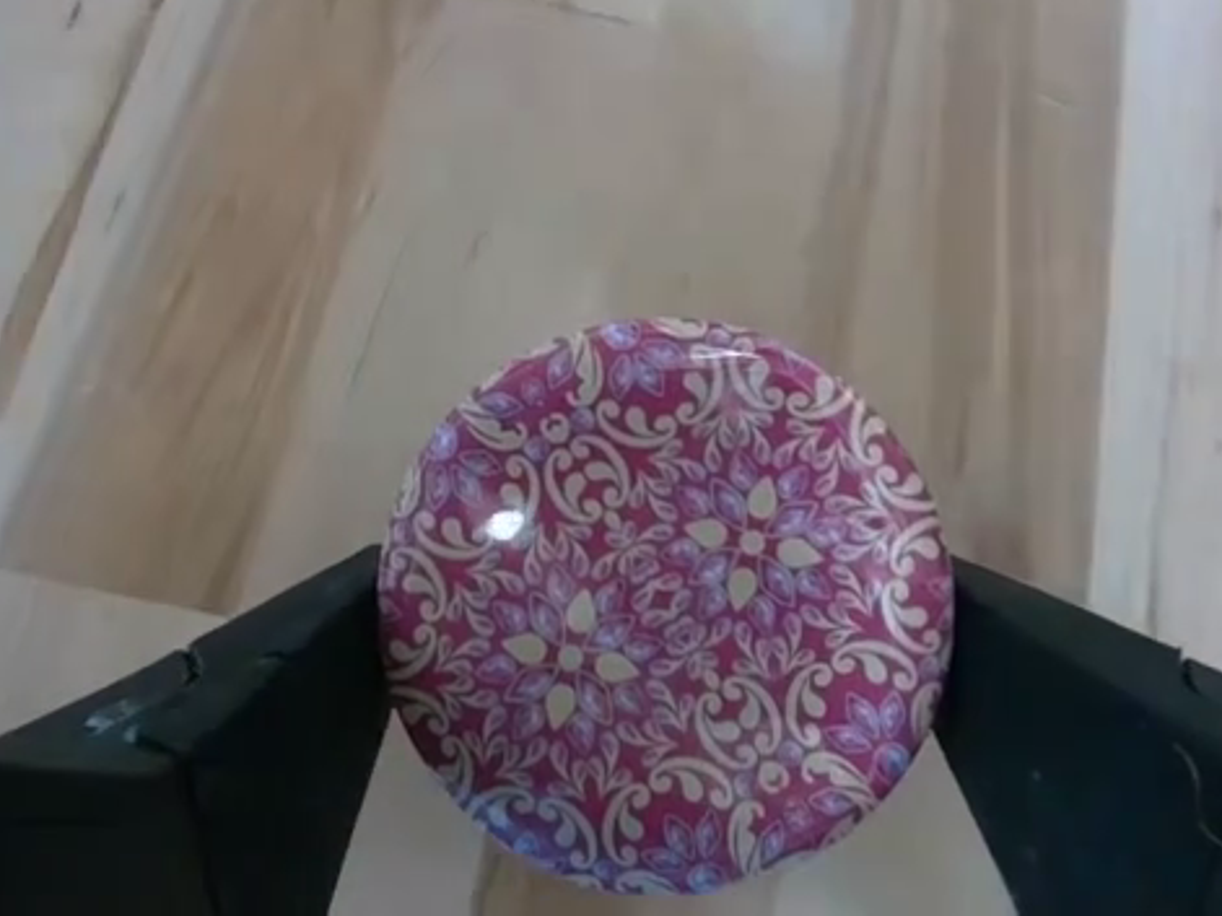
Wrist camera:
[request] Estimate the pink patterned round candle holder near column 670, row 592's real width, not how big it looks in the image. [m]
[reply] 0.06
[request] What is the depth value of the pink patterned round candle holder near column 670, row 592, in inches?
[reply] 3
